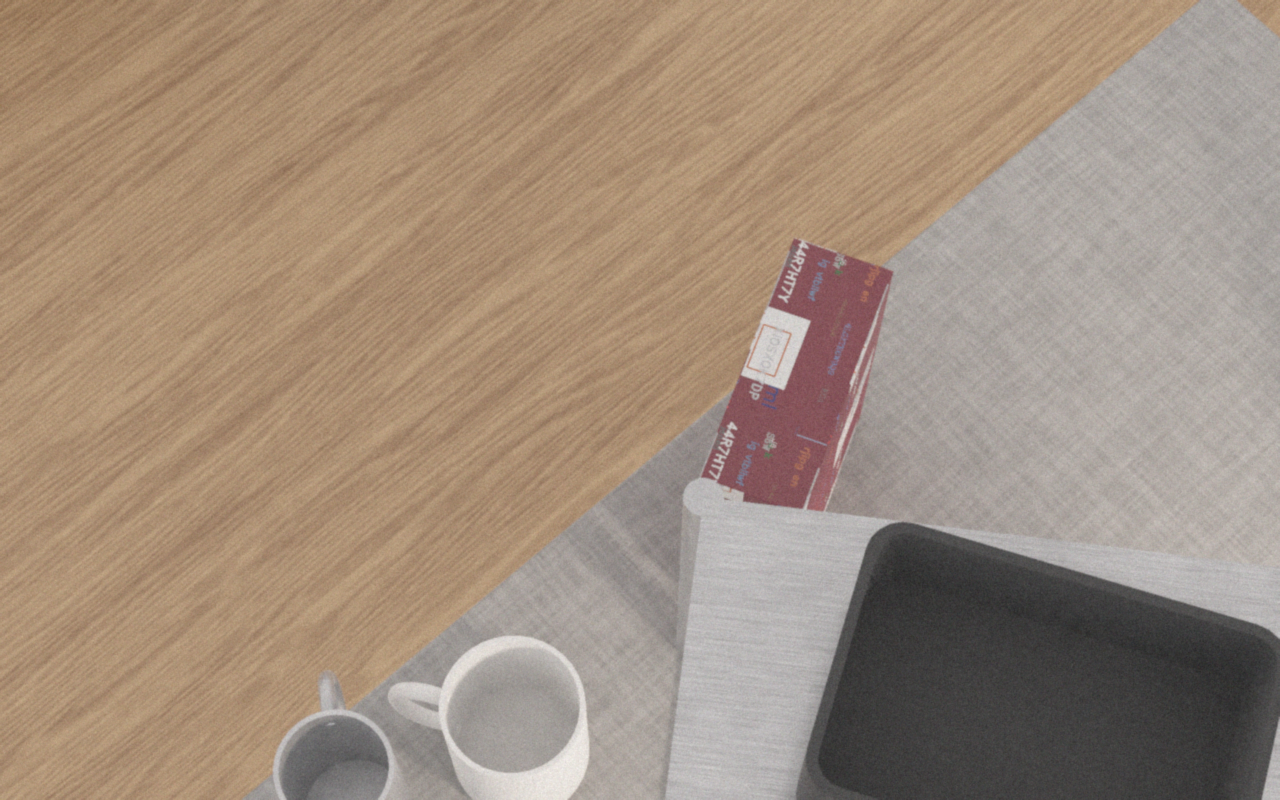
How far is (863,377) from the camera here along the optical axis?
1380 millimetres

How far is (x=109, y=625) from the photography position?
230.0 centimetres

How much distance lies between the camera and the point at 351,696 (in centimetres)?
227.3

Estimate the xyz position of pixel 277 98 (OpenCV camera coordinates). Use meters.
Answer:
(-0.396, -0.330, 2.530)

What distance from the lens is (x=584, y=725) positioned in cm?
133.9

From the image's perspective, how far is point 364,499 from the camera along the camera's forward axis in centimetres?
235.1

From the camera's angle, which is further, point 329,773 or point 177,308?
point 177,308

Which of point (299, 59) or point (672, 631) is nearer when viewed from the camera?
point (672, 631)

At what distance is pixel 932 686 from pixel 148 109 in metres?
1.59

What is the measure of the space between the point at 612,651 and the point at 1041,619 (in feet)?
1.18

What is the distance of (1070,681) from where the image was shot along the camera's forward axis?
1162 millimetres

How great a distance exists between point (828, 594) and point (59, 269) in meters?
1.47

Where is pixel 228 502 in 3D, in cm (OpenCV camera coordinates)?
(-41.8, 10.4, 235.0)

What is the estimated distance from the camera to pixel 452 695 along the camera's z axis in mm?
1357

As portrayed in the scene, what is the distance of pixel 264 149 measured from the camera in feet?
8.22

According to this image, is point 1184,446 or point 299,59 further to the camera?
point 299,59

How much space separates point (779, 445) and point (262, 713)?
3.714ft
